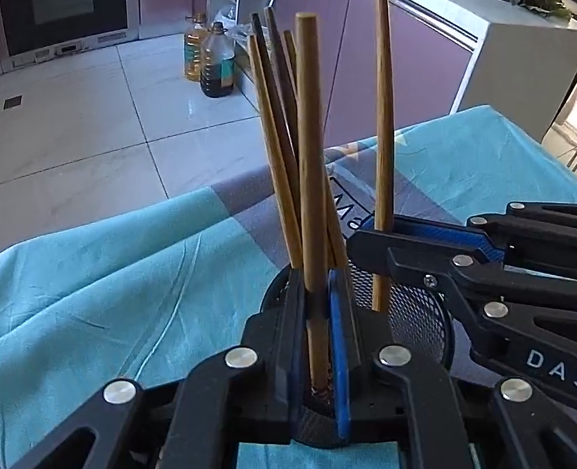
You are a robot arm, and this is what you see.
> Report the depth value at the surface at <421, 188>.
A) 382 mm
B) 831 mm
A) 382 mm
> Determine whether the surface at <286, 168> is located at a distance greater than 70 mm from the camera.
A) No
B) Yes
B) Yes
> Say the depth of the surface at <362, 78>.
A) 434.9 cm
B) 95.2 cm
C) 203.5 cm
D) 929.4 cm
B) 95.2 cm
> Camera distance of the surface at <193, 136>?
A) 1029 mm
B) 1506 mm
B) 1506 mm
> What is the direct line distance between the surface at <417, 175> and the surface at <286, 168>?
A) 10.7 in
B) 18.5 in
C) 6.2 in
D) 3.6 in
A) 10.7 in
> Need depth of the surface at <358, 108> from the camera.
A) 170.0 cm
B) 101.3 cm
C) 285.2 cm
B) 101.3 cm
